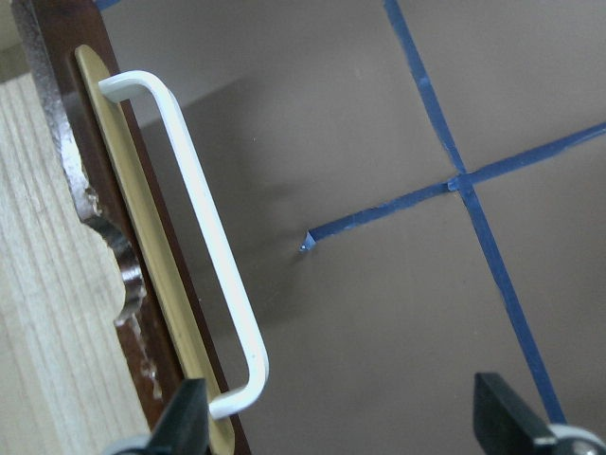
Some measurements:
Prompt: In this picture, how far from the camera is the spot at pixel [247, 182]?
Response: around 0.341 metres

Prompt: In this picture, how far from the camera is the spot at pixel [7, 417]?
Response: around 0.308 metres

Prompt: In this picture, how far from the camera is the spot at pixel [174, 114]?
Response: around 0.216 metres

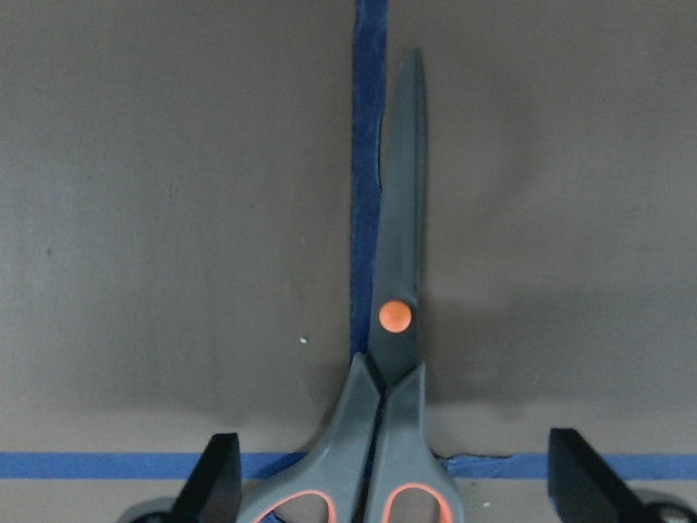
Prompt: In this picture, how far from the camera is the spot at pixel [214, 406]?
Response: around 0.173 metres

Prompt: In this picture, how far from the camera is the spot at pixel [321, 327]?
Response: around 0.170 metres

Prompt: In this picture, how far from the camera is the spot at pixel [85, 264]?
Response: around 0.165 metres

